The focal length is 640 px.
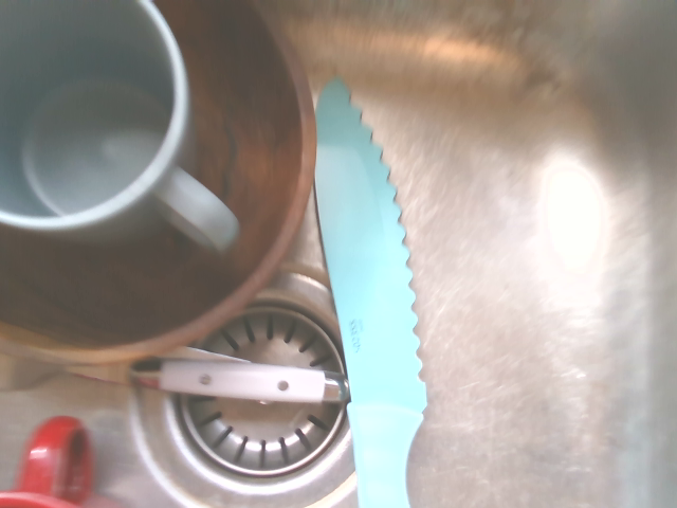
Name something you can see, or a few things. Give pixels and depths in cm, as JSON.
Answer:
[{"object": "grey mug", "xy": [89, 127], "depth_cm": 28.0}, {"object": "drain", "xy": [258, 423], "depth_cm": 29.9}, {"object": "brown bowl", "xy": [258, 212], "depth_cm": 27.7}, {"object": "white-handled utensil", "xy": [249, 381], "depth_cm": 28.4}, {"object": "knife", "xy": [371, 307], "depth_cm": 30.0}]

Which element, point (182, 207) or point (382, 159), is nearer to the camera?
point (182, 207)

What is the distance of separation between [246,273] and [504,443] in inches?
5.68

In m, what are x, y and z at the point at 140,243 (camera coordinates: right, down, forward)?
(-0.087, -0.002, 0.279)

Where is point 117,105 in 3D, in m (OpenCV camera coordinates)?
(-0.097, -0.062, 0.281)

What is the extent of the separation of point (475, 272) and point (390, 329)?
49 millimetres

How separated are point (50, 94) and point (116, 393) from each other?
5.21 inches

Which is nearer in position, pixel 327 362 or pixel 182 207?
pixel 182 207

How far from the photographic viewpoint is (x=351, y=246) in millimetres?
302

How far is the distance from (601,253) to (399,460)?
136mm

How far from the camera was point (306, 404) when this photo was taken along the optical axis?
0.302 metres

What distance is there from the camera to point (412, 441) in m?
0.294

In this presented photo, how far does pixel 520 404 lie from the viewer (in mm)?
299

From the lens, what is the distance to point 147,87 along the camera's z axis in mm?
276

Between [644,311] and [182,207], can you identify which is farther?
[644,311]

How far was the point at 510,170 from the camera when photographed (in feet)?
1.018

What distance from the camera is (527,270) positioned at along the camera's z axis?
0.306 meters

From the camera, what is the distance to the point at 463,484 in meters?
0.294
